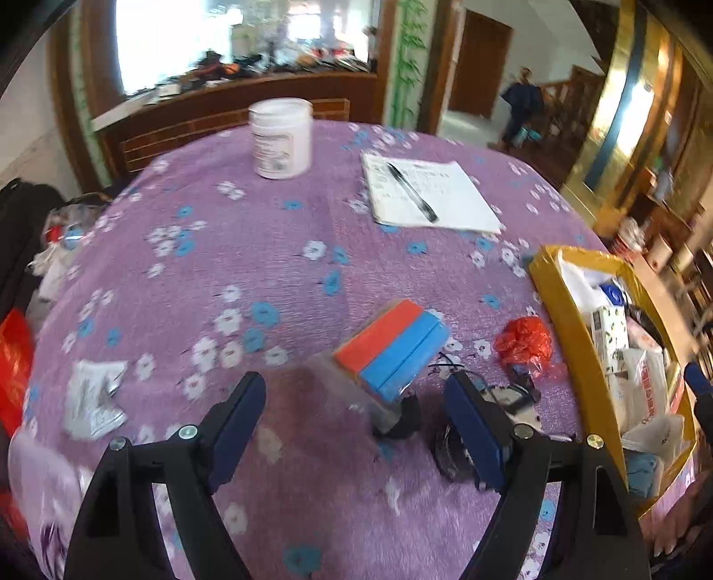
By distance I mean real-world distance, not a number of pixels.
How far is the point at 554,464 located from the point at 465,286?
0.218m

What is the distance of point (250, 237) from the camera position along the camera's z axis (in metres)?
0.278

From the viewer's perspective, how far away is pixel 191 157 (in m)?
0.357

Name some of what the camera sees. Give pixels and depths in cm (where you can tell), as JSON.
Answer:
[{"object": "yellow box", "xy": [575, 353], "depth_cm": 19.7}, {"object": "purple flowered tablecloth", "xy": [232, 250], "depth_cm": 26.4}, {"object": "foil wrapper", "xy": [92, 404]}, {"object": "crumpled red plastic bag", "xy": [524, 341], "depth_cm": 19.4}, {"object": "white jar", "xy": [281, 138], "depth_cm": 30.4}]

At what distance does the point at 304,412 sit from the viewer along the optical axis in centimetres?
17.6

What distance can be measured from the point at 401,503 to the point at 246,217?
0.323m

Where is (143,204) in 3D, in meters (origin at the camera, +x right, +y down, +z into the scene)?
(-0.321, -0.146, 0.303)

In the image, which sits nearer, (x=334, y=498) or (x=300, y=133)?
(x=334, y=498)

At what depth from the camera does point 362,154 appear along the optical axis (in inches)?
15.79

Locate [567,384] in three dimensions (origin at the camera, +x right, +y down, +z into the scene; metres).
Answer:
(0.202, 0.080, 0.194)

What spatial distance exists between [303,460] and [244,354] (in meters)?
0.092

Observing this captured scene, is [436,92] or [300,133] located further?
[436,92]

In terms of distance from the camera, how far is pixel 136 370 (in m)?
0.174

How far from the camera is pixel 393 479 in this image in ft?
0.493

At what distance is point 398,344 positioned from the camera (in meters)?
0.183

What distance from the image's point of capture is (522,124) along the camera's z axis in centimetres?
210.4

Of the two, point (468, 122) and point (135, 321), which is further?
point (468, 122)

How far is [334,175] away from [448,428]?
347mm
